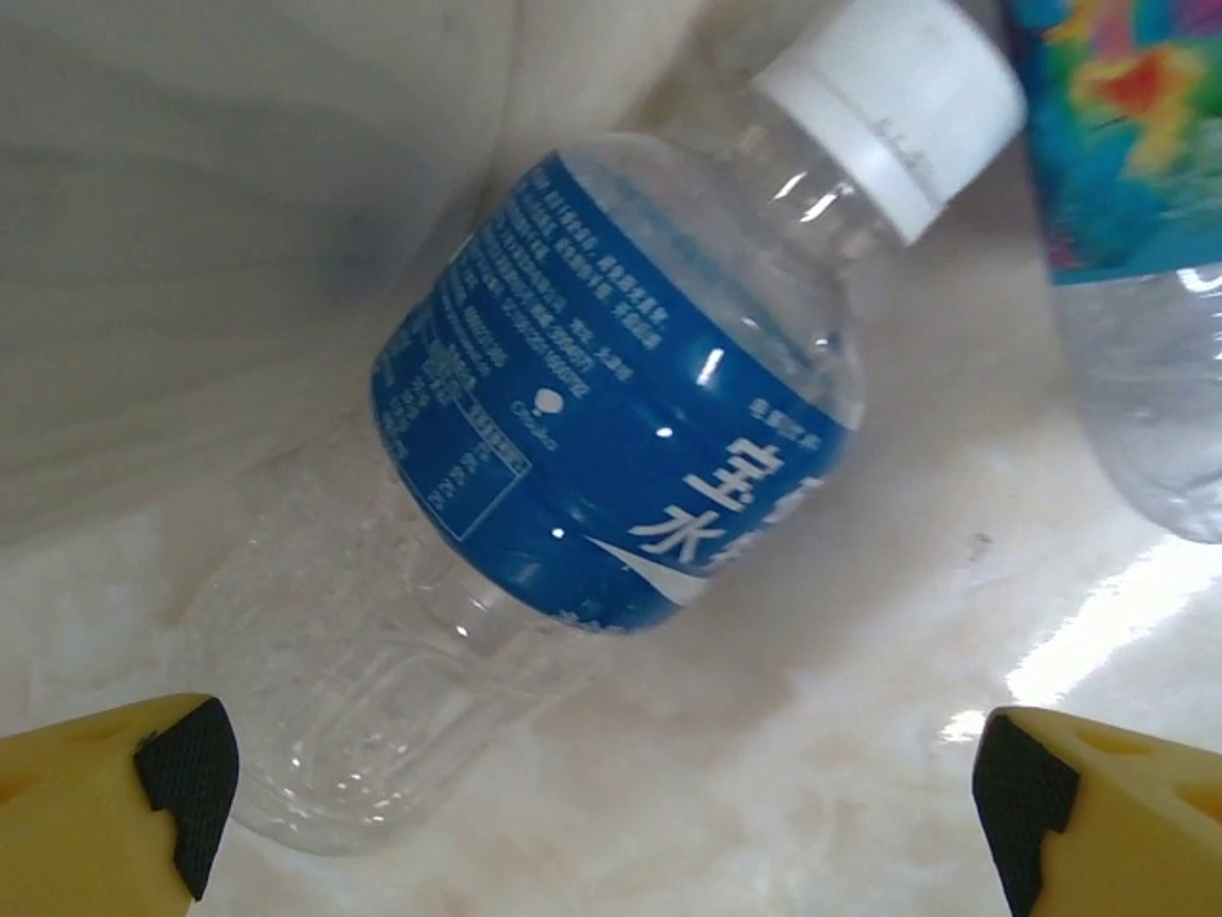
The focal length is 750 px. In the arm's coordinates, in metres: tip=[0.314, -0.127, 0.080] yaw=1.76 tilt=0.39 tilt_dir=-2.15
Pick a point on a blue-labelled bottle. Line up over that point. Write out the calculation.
Blue-labelled bottle: pixel (621, 386)
Going straight down, the gripper lands at: (695, 569)
Error right in the image ≈ 0.001 m
Error up in the image ≈ 0.044 m
Image right, in the arm's axes = (cos(yaw), sin(yaw)) = (cos(1.76), sin(1.76)) = (-0.188, 0.982)
Image up, in the arm's axes = (-sin(yaw), cos(yaw)) = (-0.982, -0.188)
Move = error right * image right + error up * image up = 0.001 * (-0.188, 0.982) + 0.044 * (-0.982, -0.188) = (-0.043, -0.007) m
New position = tip + move = (0.314, -0.127) + (-0.043, -0.007) = (0.271, -0.134) m
Length of the move = sqrt((-0.043)^2 + (-0.007)^2) = 0.044 m
Lined up already (within 0.02 m)? 0.044 >= 0.02, so no
